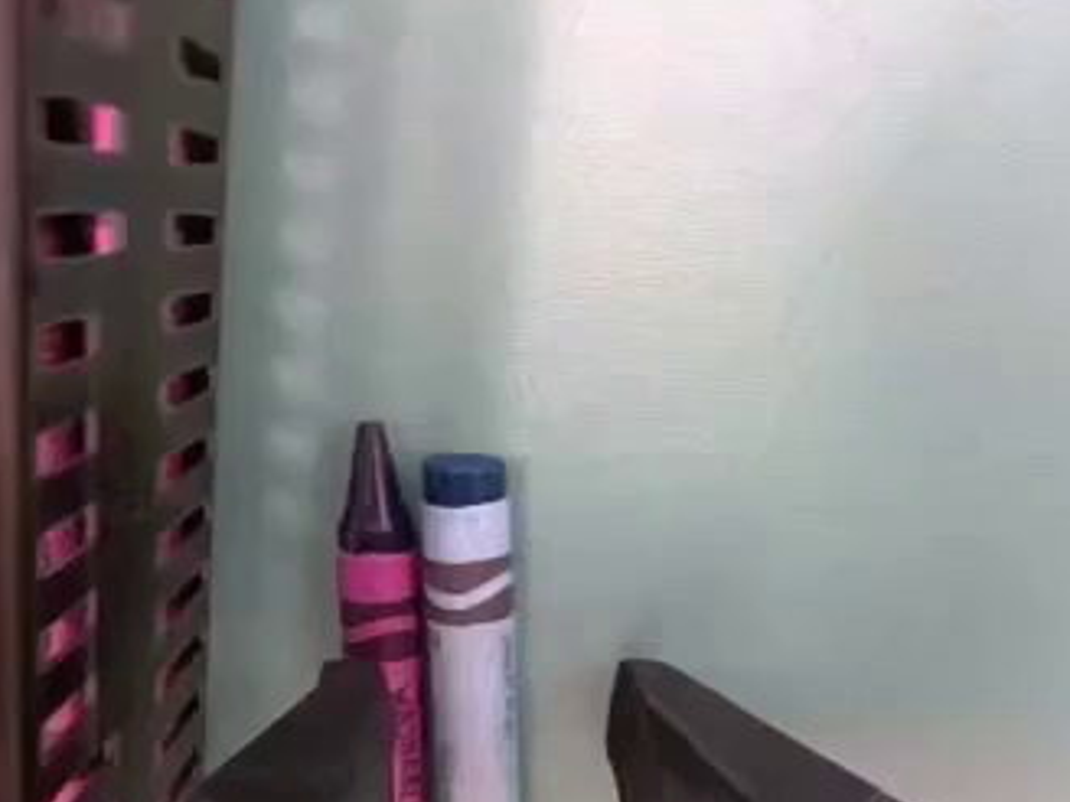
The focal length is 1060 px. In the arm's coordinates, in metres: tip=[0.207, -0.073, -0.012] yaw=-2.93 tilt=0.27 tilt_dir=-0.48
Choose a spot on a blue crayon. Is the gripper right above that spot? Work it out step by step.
Blue crayon: at (474, 784)
Where the gripper would land: (509, 713)
Error right in the picture ≈ -0.002 m
Error up in the picture ≈ -0.007 m
Picture right, in the arm's axes = (cos(yaw), sin(yaw)) = (cos(-2.93), sin(-2.93)) = (-0.978, -0.210)
Picture up, in the arm's axes = (-sin(yaw), cos(yaw)) = (0.210, -0.978)
Move = error right × picture right + error up × picture up = -0.002 × (-0.978, -0.210) + (-0.007) × (0.210, -0.978) = (0.000, 0.007) m
New position = tip + move = (0.207, -0.073) + (0.000, 0.007) = (0.207, -0.066) m
Length of the move = √(0.000² + 0.007²) = 0.007 m
Lined up (within 0.02 m)? 0.007 < 0.02, so yes
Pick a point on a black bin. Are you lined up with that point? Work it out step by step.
Black bin: at (92, 422)
Where the gripper would land: (509, 713)
Error right in the picture ≈ -0.028 m
Error up in the picture ≈ 0.033 m
Picture right, in the arm's axes = (cos(yaw), sin(yaw)) = (cos(-2.93), sin(-2.93)) = (-0.978, -0.210)
Picture up, in the arm's axes = (-sin(yaw), cos(yaw)) = (0.210, -0.978)
Move = error right × picture right + error up × picture up = -0.028 × (-0.978, -0.210) + 0.033 × (0.210, -0.978) = (0.034, -0.026) m
New position = tip + move = (0.207, -0.073) + (0.034, -0.026) = (0.241, -0.099) m
Length of the move = √(0.034² + (-0.026)²) = 0.043 m
Lined up (within 0.02 m)? 0.043 ≥ 0.02, so no
